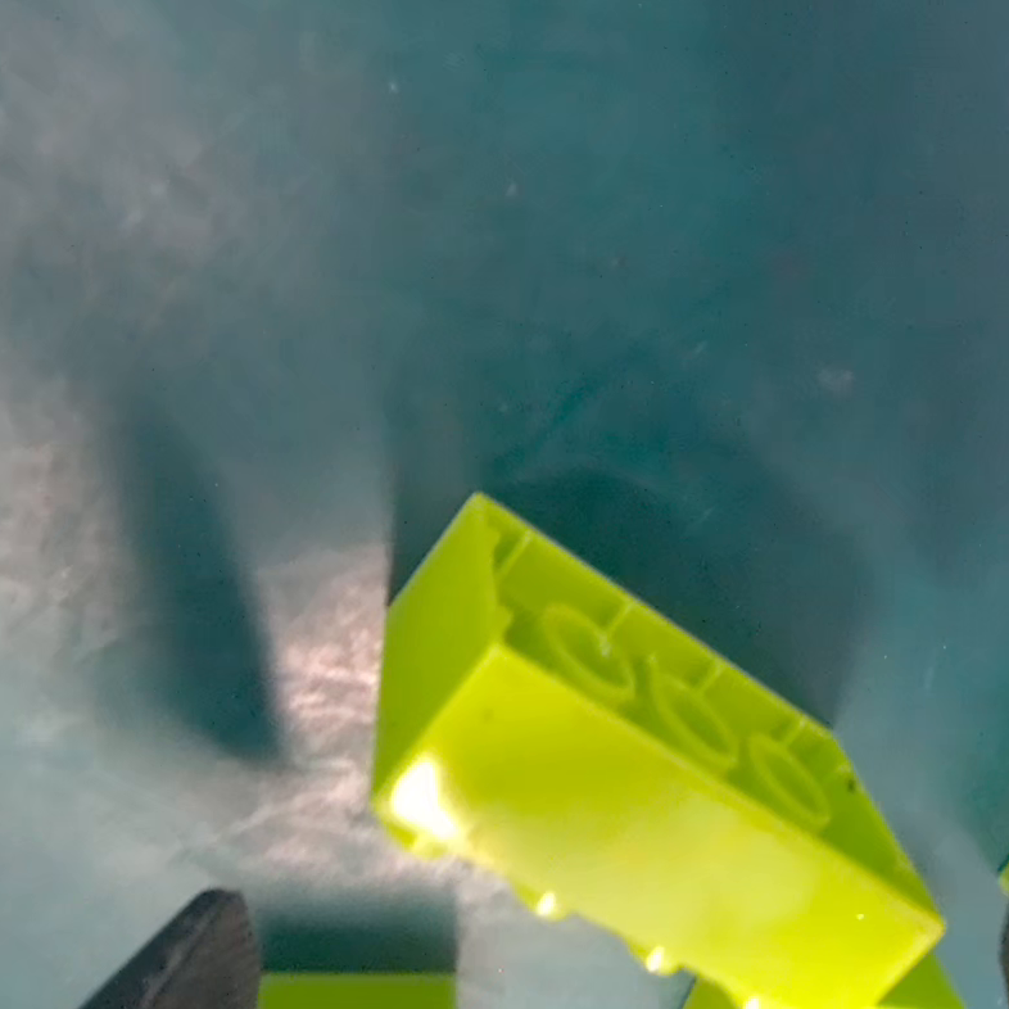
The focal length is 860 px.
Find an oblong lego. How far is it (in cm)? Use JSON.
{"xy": [650, 820], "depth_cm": 8.4}
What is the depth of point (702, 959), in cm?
9.2
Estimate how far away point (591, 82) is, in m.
0.090
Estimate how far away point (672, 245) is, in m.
0.097
